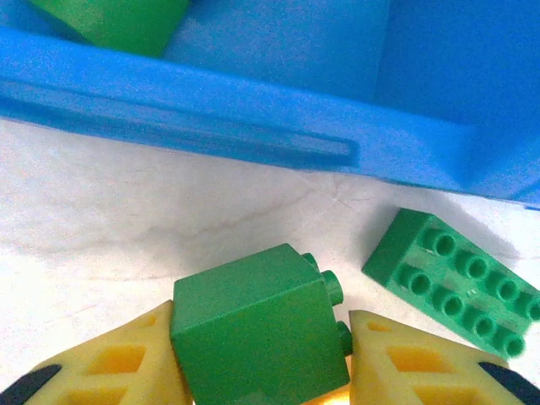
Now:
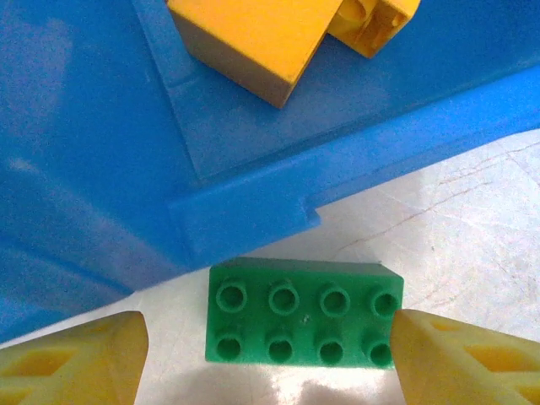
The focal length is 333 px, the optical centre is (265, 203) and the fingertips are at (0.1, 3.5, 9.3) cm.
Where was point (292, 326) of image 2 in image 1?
[459, 291]
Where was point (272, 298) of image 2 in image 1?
[470, 262]
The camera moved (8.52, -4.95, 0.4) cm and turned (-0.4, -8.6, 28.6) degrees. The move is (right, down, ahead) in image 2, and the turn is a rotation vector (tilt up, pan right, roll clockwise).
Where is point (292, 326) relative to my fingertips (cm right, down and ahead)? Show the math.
In image 1: (459, 291)
Lens distortion: small
With the camera's turn undone = (459, 291) rotated by (0.4, 8.6, -28.6) degrees = (552, 170)
Shift in x = 552 - 292 = 260 px
Pixels from centre = 552 - 265 = 287 px
Depth = (focal length × move right - pixels from centre × move ahead) / shift = (333 × 8.52 - 287 × 0.4) / 260 = (2837.16 - 114.8) / 260 = 2722.36 / 260 = 10.5 cm
Right of the camera = (x - centre x) × depth / focal length = (292 - 265) × 10.5 / 333 = 0.9 cm
Down from the camera = (y - centre y) × depth / focal length = (326 - 203) × 10.5 / 333 = 3.9 cm
Offset = (right, down, depth) - fingertips = (0.9, 3.9, 10.5) - (0.1, 3.5, 9.3) = (0.8, 0.4, 1.2) cm
Between the fingers? maybe
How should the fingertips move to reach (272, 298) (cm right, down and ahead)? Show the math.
In image 1: (470, 262)
Lens distortion: small
With the camera's turn undone = (470, 262) rotated by (0.4, 8.6, -28.6) degrees = (548, 136)
Shift in x = 548 - 272 = 276 px
Pixels from centre = 548 - 265 = 283 px
Depth = (focal length × move right - pixels from centre × move ahead) / shift = (333 × 8.52 - 283 × 0.4) / 276 = (2837.16 - 113.2) / 276 = 2723.96 / 276 = 9.9 cm
Right of the camera = (x - centre x) × depth / focal length = (272 - 265) × 9.9 / 333 = 0.2 cm
Down from the camera = (y - centre y) × depth / focal length = (298 - 203) × 9.9 / 333 = 2.8 cm
Offset = (right, down, depth) - fingertips = (0.2, 2.8, 9.9) - (0.1, 3.5, 9.3) = (0.1, -0.7, 0.6) cm
Between the fingers? maybe
